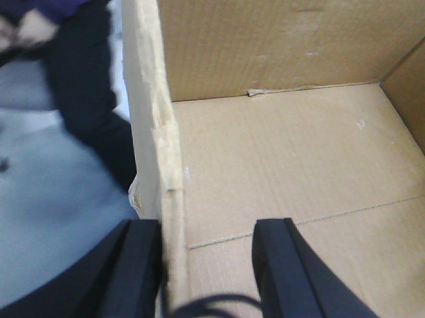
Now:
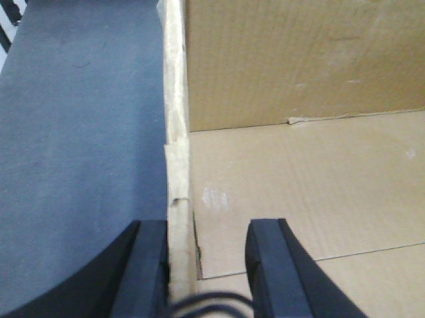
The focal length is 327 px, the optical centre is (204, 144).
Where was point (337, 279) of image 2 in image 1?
hidden
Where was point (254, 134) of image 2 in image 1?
[215, 108]
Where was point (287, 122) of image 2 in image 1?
[247, 94]
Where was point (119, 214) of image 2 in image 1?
[72, 191]
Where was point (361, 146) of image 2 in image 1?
[317, 118]
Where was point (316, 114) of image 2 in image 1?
[276, 87]
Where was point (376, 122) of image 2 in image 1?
[331, 94]
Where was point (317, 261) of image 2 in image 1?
hidden
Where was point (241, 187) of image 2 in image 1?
[204, 162]
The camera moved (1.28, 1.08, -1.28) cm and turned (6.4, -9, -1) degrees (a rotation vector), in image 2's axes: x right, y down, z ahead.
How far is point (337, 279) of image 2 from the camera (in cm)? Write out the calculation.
In image 1: hidden, so can't triangulate
Depth ≈ 27.3 cm
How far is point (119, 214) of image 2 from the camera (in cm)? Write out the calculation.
In image 1: (72, 191)
Lens distortion: small
With the camera's turn undone = (72, 191) rotated by (-6.4, 9, 1) degrees = (125, 224)
Shift in y = 224 - 214 = 10 px
Pixels from centre = 224 - 144 = 80 px
Depth = (focal length · move down - pixels from centre · move ahead) / shift = (327 · 1.08 - 80 · (-1.28)) / 10 = (353.16 - (-102.4)) / 10 = 455.56 / 10 = 45.6 cm
